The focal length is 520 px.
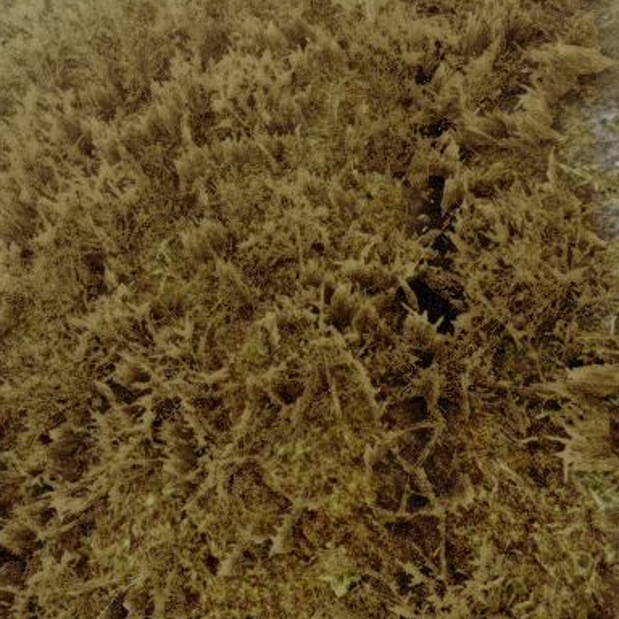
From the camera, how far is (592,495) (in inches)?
98.3

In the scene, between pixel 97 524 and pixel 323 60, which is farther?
pixel 323 60

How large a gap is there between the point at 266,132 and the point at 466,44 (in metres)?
1.40

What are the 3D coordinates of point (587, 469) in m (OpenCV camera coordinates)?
(1.09, 0.62, 2.35)

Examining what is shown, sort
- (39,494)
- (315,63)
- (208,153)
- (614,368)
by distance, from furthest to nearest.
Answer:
(315,63), (208,153), (39,494), (614,368)

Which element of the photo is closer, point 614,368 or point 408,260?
point 614,368

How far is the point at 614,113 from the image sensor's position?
113 inches

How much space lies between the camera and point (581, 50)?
2.82 m

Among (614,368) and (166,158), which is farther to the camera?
(166,158)

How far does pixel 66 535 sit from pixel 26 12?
3961mm

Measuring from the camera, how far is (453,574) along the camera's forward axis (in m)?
2.51

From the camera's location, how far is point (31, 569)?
2.49 meters

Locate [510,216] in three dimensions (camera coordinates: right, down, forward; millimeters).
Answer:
(948, -468, 2595)

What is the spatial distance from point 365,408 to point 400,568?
706mm

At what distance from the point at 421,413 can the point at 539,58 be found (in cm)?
209

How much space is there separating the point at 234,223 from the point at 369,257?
0.83 metres

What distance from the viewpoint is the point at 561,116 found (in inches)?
120

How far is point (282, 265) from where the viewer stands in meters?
3.15

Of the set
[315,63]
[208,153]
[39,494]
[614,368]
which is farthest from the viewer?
[315,63]

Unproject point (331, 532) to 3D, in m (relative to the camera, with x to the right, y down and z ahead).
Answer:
(0.08, 1.04, 2.67)

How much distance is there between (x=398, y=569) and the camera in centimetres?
261

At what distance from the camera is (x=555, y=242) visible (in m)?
2.46

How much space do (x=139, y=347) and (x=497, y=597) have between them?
1973 millimetres
